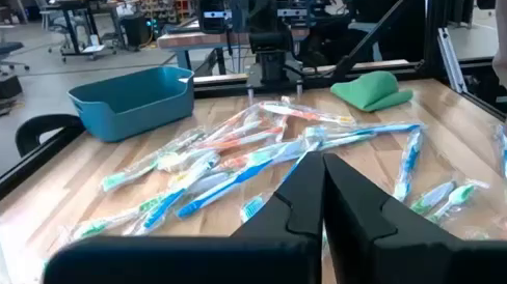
What lateral offset do the fingertips have to make up to be aligned with the toothbrush seen at <460, 195>, in millimetres? Number only. Positive means right. Answer: 170
In the direction the gripper is pointing, how far off is the toothbrush seen at <460, 195>, in millimetres? Number only. Answer: 213
vertical distance from gripper axis to the toothbrush seen at <460, 195> (end-effector frame), in millimetres? Number only. Count up as positive. Answer: -148
